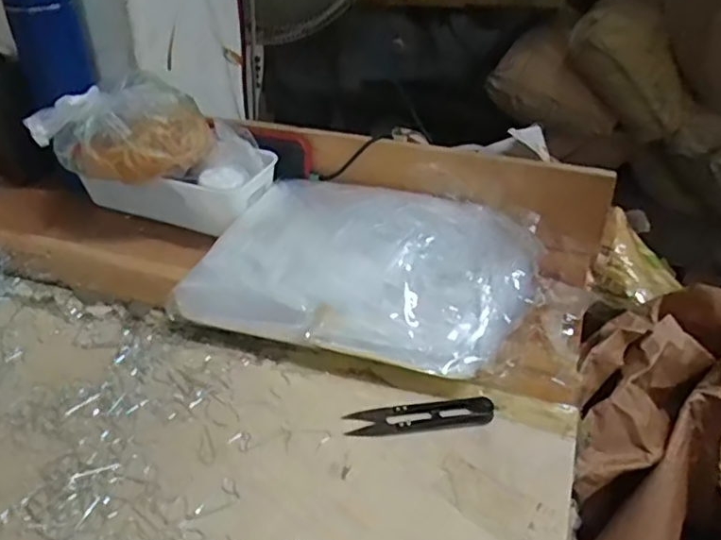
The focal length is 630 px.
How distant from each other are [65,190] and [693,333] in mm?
655

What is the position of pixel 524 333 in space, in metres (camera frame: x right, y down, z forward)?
(0.132, 0.051, 0.505)

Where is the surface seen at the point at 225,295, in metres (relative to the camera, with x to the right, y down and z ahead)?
(-0.108, 0.021, 0.507)

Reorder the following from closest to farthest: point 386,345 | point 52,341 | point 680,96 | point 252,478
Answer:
point 252,478, point 386,345, point 52,341, point 680,96

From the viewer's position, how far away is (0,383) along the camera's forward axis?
1.552 feet

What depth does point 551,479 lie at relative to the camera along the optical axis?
0.410 m

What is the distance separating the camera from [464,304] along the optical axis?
1.532 ft

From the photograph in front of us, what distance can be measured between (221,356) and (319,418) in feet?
0.332

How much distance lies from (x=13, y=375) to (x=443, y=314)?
0.326 m

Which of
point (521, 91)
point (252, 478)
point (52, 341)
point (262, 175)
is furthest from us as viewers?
point (521, 91)

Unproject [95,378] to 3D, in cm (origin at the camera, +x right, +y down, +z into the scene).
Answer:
(-19.8, 8.1, 47.6)

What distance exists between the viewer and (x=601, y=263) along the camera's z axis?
0.663m

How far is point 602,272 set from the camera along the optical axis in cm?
66.0

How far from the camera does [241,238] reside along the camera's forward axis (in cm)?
53.2

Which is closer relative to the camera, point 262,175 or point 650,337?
point 650,337

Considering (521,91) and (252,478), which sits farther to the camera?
(521,91)

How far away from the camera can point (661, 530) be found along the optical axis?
0.500 meters

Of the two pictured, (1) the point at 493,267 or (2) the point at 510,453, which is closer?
(2) the point at 510,453

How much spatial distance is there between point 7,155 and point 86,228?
148 mm

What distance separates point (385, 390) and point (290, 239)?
0.483 feet

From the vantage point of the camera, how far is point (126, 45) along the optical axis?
636mm

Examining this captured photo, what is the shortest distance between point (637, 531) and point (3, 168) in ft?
2.366

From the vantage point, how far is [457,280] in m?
0.481
